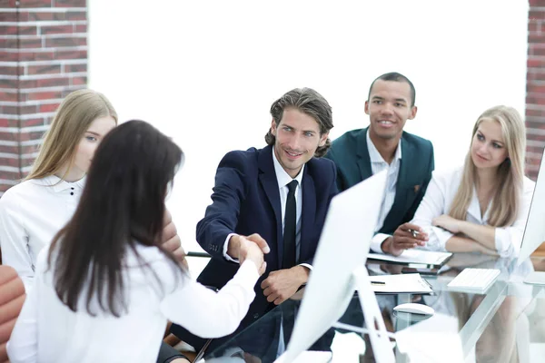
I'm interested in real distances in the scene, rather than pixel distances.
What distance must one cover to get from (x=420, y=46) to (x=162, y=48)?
1749 mm

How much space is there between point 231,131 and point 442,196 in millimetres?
2159

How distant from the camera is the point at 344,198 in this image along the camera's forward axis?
5.20 feet

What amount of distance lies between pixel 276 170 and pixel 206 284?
1.69 feet

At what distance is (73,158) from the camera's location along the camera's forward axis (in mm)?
2682

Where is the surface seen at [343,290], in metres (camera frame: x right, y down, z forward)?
(0.17, 0.26, 1.86)

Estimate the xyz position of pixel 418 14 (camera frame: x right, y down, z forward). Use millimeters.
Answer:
(939, -1080, 4965)

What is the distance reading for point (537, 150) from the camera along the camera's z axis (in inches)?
180

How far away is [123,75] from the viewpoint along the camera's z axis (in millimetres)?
5320

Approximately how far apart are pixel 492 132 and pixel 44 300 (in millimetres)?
2275

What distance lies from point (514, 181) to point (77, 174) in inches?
73.9

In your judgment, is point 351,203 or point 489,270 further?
point 489,270

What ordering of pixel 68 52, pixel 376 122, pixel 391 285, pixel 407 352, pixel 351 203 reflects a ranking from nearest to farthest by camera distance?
1. pixel 351 203
2. pixel 407 352
3. pixel 391 285
4. pixel 376 122
5. pixel 68 52

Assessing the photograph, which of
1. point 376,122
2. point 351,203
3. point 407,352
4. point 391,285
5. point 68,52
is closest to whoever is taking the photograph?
point 351,203

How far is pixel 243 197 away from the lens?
2.89 metres

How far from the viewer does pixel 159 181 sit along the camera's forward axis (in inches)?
67.0

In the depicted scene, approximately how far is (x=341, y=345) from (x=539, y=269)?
4.17ft

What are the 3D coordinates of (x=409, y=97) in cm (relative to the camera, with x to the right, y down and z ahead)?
(68, -42, 382)

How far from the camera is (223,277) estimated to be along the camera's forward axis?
2912mm

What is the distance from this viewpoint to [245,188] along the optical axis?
2.91 metres

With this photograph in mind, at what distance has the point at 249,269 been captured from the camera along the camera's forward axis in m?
2.00

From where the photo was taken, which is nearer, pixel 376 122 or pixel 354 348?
pixel 354 348
